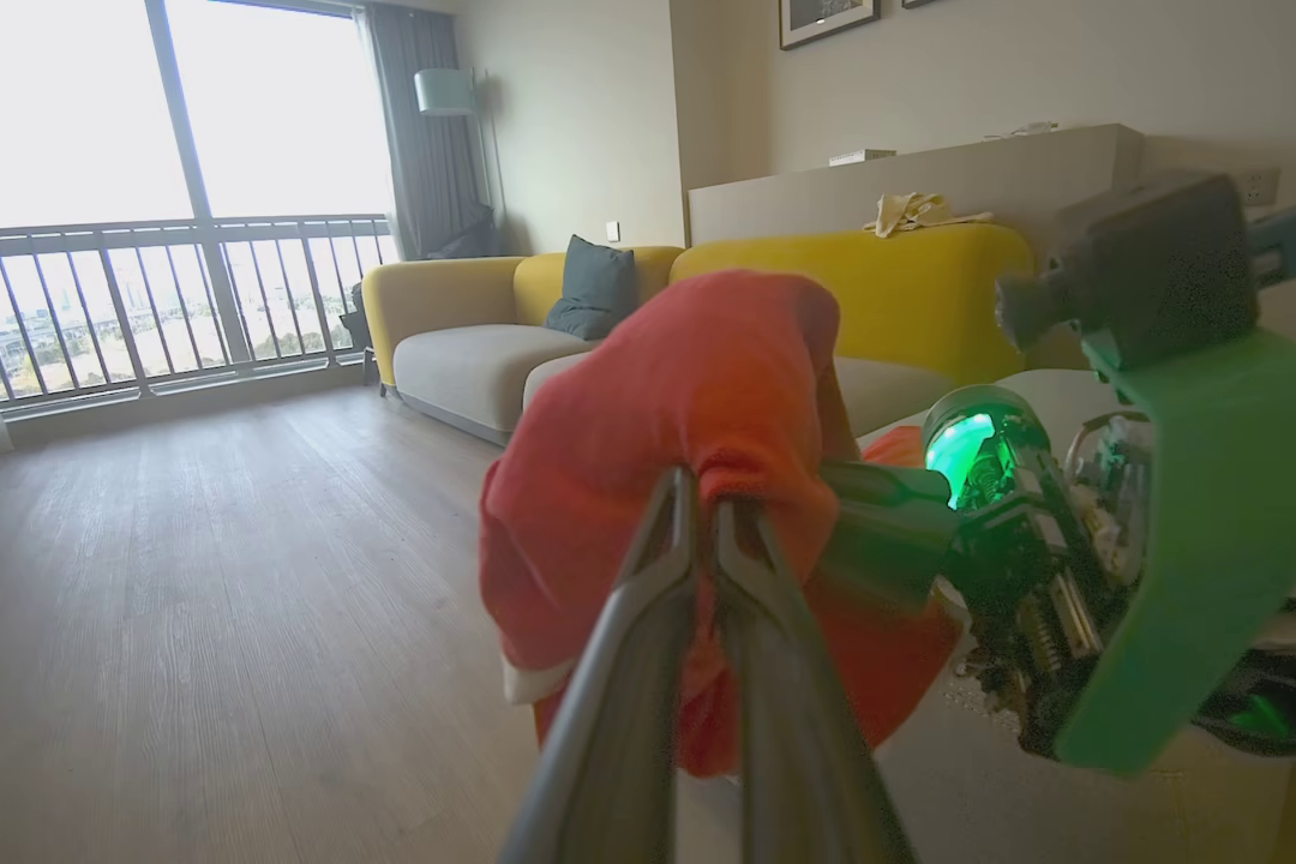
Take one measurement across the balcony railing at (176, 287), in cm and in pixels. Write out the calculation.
Real size ≈ 72.0 cm
Edges: (173, 221), (182, 380)
Size in the image = √((182 - 173)² + (380 - 221)²) = 159 px
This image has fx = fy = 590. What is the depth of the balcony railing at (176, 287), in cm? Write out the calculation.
Depth = focal length × real size / size in the image = 590 × 72.0 / 159 = 267.2 cm
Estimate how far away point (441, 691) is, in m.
0.891
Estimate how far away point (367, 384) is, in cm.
302.5
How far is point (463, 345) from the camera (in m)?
2.029
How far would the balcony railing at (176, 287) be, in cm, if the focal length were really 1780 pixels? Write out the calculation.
Depth = focal length × real size / size in the image = 1780 × 72.0 / 159 = 806.0 cm
